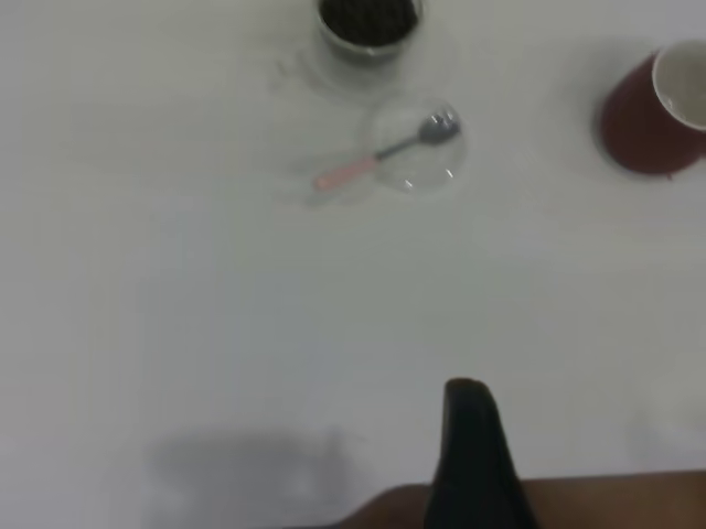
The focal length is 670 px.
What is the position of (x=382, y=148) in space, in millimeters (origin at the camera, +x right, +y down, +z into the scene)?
(18, -103, 559)

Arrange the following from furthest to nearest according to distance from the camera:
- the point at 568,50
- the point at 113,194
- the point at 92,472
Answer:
1. the point at 568,50
2. the point at 113,194
3. the point at 92,472

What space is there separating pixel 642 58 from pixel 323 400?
1.347ft

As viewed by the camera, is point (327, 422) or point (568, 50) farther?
point (568, 50)

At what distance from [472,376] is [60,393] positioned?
30.2 cm

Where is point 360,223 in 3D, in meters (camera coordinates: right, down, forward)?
(0.000, -0.040, 0.541)

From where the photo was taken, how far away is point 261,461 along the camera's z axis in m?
0.488

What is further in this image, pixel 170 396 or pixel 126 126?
pixel 126 126

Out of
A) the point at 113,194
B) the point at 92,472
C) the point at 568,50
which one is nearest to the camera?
the point at 92,472

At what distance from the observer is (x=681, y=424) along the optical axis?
1.733ft

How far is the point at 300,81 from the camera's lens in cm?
56.7

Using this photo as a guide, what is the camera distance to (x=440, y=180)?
1.824ft

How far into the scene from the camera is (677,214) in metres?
0.570

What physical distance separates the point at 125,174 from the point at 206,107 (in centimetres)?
8.5

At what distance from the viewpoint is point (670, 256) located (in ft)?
1.838

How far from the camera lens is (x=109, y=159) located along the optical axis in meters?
0.533

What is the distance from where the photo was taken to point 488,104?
578 mm

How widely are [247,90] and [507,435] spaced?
0.345 meters

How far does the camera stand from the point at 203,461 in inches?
19.08

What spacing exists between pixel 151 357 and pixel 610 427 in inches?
13.77

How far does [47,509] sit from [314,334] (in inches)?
8.59

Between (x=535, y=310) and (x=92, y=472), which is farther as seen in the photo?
(x=535, y=310)

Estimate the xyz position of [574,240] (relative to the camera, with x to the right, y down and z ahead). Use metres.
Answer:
(0.175, -0.026, 0.555)
